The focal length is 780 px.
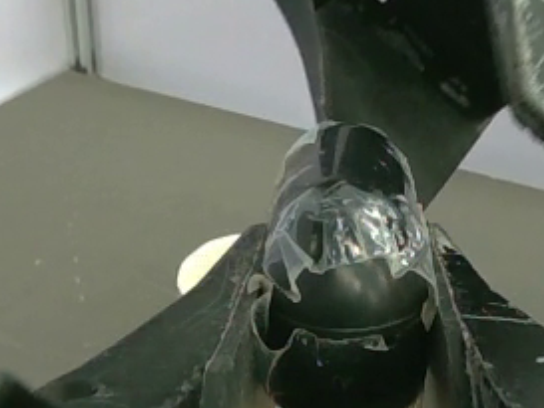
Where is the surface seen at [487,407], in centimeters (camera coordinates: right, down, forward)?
(2.0, 1.8, 7.1)

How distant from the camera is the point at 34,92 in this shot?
0.930 metres

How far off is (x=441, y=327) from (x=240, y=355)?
0.026m

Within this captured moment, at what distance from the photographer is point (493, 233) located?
697 millimetres

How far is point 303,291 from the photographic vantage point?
0.102 metres

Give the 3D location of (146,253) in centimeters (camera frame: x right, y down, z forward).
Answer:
(-10.3, 4.0, 66.3)

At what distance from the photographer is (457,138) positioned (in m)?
0.221

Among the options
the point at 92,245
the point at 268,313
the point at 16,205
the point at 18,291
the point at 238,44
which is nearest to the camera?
the point at 268,313

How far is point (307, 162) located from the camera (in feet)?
0.409

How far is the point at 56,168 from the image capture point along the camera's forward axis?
780 mm

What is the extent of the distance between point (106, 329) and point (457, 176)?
0.387 metres

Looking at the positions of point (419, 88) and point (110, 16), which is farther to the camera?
point (110, 16)

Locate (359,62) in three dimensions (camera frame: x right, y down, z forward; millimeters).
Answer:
(25, -40, 219)

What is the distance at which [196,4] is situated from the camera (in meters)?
0.923

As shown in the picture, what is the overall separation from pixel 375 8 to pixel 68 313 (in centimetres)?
43.3

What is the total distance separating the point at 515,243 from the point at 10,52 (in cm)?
61.5

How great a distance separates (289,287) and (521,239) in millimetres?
629

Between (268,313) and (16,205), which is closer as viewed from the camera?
(268,313)

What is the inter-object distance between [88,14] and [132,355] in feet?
3.167

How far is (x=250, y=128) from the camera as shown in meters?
0.860

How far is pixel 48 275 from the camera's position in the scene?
0.636 metres

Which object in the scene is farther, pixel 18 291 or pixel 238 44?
pixel 238 44

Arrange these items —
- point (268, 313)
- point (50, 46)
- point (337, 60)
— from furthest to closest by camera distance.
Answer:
point (50, 46)
point (337, 60)
point (268, 313)
